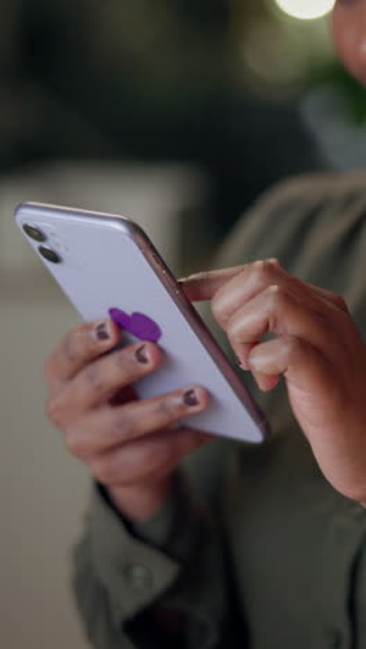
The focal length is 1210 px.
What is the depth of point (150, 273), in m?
0.50
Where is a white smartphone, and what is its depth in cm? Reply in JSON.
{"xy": [140, 308], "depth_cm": 53.4}
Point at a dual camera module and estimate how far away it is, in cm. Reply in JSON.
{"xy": [42, 241], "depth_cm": 54.2}
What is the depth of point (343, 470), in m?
0.50
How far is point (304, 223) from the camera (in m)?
0.73
